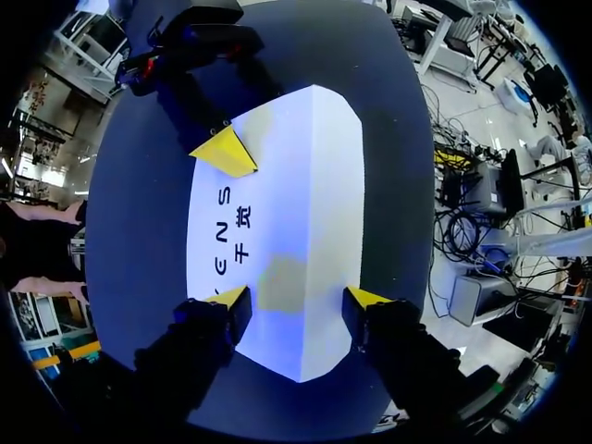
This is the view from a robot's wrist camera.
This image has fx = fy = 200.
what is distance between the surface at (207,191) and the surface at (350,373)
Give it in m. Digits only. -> 0.255
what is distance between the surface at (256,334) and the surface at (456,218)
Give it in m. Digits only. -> 1.055
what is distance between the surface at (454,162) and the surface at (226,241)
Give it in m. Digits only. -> 1.224
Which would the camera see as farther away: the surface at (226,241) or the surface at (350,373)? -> surface at (350,373)
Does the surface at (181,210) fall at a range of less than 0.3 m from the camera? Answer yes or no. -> yes
